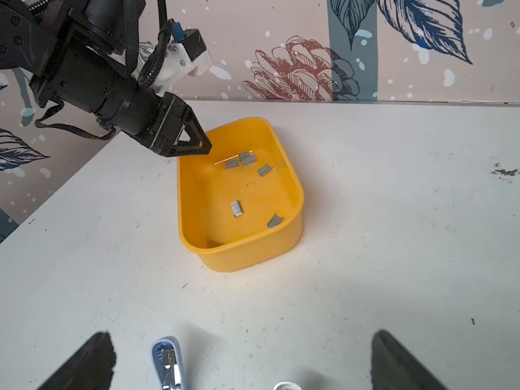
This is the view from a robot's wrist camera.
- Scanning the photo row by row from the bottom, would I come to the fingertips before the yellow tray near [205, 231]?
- Yes
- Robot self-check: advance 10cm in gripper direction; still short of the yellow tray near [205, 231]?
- Yes
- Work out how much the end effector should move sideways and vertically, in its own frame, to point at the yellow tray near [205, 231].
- Left by 4.9cm, then down by 18.4cm
